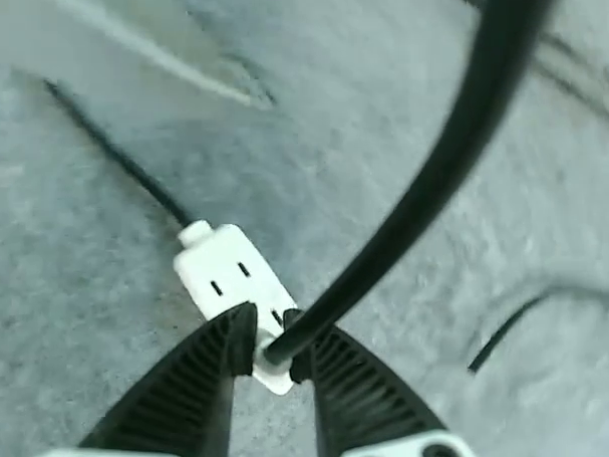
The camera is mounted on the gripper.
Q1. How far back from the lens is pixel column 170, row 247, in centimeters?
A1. About 17.7 centimeters.

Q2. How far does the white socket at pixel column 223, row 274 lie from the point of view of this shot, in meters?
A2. About 0.164 meters.

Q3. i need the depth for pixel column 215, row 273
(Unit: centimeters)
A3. About 16.3 centimeters.

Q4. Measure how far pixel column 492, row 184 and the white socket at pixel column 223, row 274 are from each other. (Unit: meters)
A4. About 0.136 meters.

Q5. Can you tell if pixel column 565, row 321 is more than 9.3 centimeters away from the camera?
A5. Yep.

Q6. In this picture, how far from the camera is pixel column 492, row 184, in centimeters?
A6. About 21.7 centimeters.

